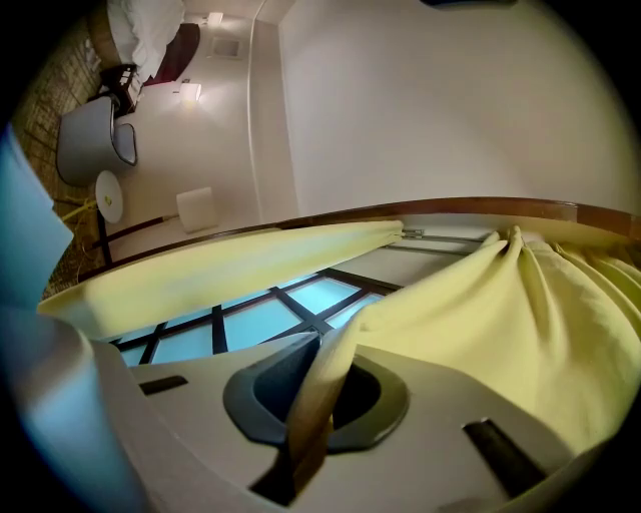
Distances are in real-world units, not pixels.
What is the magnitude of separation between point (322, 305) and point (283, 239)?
25.4cm

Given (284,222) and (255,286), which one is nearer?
(255,286)

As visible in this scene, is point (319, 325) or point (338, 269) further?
point (338, 269)

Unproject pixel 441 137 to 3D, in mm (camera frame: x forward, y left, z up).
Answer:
(510, -579, 577)

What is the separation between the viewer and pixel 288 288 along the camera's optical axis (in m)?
0.652

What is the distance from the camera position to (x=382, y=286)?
1.758ft

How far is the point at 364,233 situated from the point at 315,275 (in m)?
0.337

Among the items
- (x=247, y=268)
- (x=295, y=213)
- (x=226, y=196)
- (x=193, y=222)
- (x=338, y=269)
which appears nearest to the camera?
(x=247, y=268)

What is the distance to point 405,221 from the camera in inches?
30.00

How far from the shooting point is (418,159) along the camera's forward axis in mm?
652

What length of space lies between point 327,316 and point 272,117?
9.829 ft

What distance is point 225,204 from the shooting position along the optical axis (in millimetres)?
1710

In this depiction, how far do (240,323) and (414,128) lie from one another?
1.200 metres

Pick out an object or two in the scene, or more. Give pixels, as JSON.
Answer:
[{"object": "curved rail", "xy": [480, 205]}, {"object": "curtain", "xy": [480, 310]}]

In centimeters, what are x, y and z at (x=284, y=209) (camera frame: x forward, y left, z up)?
(224.1, 58.3, 70.7)

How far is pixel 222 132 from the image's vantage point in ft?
4.979

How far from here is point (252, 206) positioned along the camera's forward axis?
193.8 cm

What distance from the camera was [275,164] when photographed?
207.2 cm
